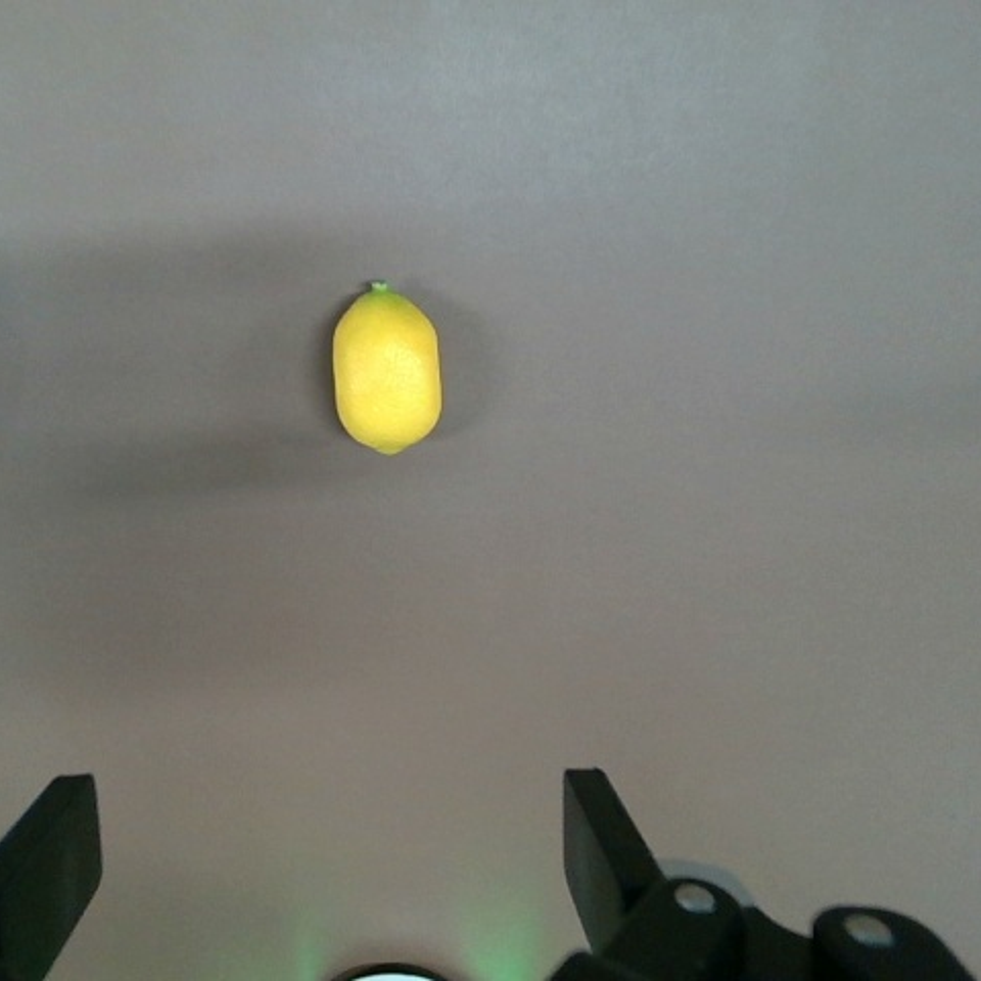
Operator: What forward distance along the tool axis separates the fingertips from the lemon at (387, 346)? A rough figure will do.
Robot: 25 centimeters
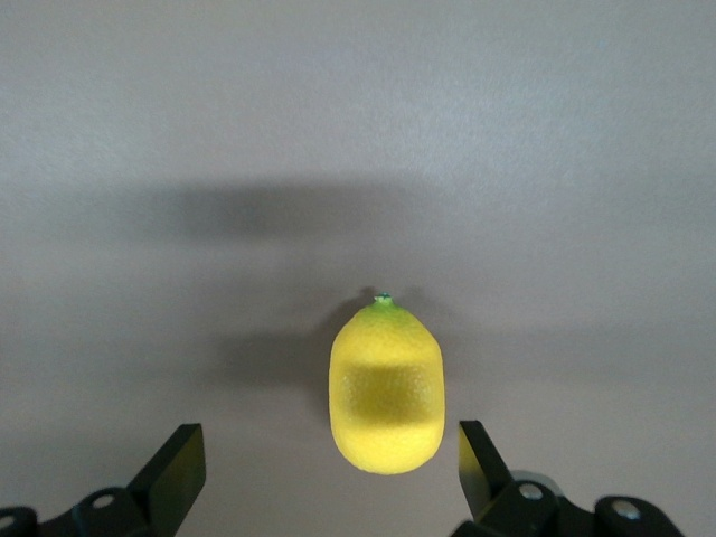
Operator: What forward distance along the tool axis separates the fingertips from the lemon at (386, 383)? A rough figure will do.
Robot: 3 centimeters
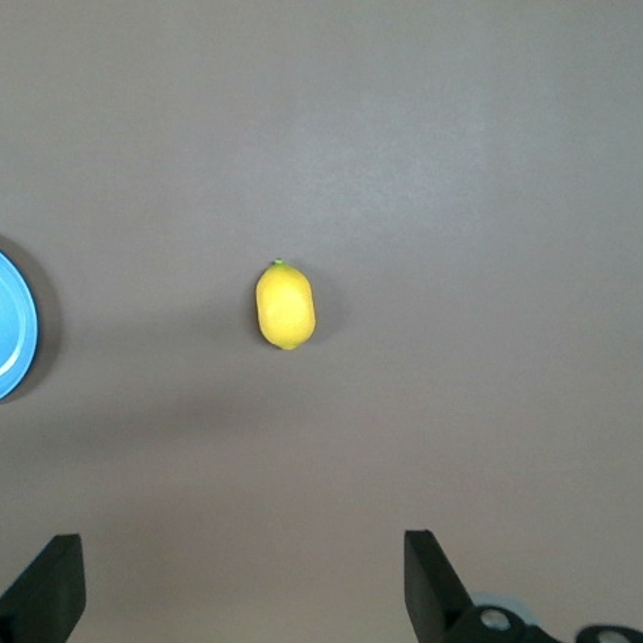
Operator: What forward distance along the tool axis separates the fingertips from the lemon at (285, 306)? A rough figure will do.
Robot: 38 centimeters
